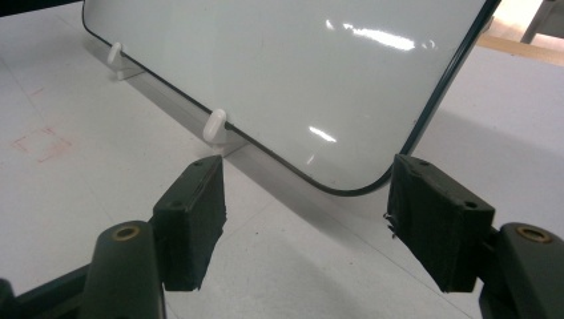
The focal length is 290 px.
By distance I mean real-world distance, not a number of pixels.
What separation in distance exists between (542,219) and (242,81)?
0.197 m

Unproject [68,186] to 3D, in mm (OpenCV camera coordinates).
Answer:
(-144, 19, 194)

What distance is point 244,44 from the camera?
18.9cm

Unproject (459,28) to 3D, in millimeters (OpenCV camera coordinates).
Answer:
(75, -55, 121)

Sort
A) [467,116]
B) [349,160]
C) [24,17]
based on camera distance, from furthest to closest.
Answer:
[24,17] → [467,116] → [349,160]

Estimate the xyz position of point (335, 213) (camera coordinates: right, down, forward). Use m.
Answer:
(0.033, 0.033, 0.173)

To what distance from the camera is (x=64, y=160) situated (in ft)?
0.695

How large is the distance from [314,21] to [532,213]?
17.0 centimetres

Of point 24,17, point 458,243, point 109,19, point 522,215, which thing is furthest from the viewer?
point 24,17

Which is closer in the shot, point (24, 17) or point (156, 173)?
point (156, 173)

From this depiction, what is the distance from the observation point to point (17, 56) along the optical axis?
34.1 cm

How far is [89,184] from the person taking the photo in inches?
7.68

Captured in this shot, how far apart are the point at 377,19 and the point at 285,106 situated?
6.5cm

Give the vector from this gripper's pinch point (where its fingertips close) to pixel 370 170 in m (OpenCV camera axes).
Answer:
(0.034, -0.001, 0.027)

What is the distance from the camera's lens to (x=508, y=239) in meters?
0.062

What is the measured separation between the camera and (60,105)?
0.264 metres

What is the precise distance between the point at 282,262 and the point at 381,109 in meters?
0.092

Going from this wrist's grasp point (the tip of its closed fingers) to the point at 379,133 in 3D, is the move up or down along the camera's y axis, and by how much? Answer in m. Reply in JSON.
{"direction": "up", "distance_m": 0.019}

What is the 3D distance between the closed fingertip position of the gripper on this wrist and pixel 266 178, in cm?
8.4

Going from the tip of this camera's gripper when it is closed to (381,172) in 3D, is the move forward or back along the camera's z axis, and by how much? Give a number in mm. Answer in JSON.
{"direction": "forward", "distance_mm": 24}

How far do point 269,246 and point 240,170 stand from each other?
0.062 meters

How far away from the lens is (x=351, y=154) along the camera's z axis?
0.474ft

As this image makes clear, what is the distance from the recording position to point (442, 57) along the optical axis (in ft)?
0.408

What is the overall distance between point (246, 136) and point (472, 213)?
0.137m

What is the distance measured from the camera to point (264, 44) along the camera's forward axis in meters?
0.179

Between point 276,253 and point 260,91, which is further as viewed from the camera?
point 260,91

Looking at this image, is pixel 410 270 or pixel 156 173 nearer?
pixel 410 270
